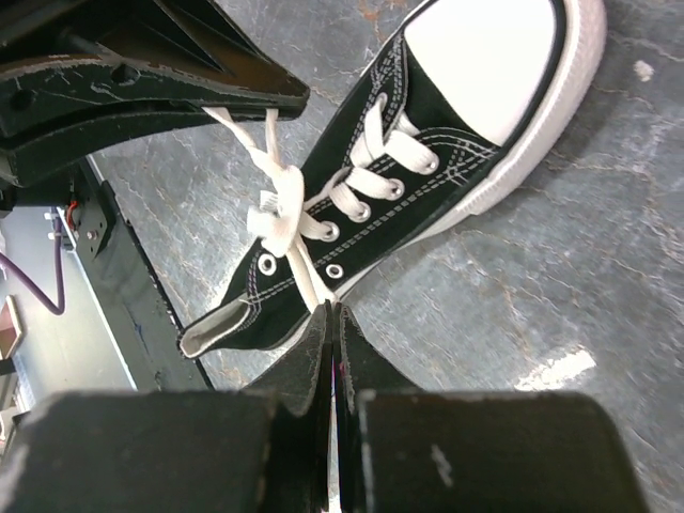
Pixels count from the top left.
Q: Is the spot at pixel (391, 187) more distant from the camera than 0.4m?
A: nope
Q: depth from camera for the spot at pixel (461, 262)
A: 0.211m
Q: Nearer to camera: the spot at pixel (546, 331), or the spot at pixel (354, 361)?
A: the spot at pixel (354, 361)
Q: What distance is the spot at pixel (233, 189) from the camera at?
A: 0.316m
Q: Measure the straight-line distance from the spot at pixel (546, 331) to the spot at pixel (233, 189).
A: 0.232m
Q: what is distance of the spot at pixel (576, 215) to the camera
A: 0.177m
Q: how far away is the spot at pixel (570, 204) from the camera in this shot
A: 0.178m
